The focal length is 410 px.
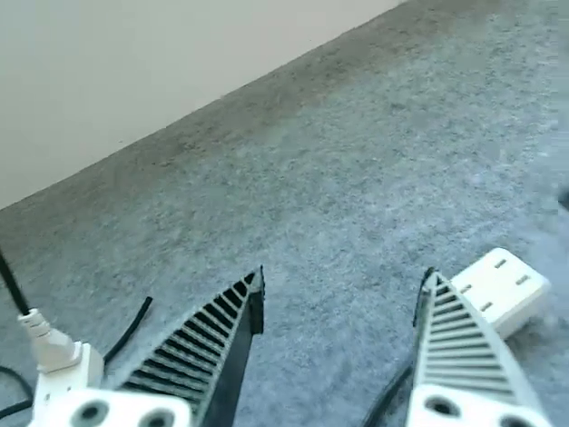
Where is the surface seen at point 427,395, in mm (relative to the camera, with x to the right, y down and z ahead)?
(26, 33, 75)

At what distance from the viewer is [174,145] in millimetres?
405

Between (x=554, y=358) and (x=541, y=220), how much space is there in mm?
78

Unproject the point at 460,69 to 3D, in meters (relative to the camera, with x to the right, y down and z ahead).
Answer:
(0.146, -0.119, 0.343)

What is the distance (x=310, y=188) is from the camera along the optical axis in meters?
0.30

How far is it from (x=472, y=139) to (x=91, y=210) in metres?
0.32

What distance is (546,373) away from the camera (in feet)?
0.58

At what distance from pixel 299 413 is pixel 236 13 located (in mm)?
367

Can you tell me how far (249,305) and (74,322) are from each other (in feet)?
0.73

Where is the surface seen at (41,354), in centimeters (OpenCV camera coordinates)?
(-13.0, 7.5, 21.9)

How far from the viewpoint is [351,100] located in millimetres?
362

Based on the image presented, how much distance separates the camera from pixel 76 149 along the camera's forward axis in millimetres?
424

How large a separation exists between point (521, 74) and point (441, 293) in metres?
0.28

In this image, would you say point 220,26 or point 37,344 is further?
point 220,26

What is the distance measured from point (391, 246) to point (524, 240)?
0.07 m

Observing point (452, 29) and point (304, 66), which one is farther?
point (304, 66)

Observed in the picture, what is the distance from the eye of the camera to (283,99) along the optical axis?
0.40m

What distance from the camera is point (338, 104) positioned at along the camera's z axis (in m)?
0.36

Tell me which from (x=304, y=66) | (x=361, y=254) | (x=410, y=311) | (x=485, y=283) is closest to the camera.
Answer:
(x=485, y=283)

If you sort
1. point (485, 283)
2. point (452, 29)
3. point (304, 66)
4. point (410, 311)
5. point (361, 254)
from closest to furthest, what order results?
point (485, 283)
point (410, 311)
point (361, 254)
point (452, 29)
point (304, 66)

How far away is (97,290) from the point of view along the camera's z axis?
0.30 m

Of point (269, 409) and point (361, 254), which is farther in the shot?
point (361, 254)

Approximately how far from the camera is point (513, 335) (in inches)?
7.53
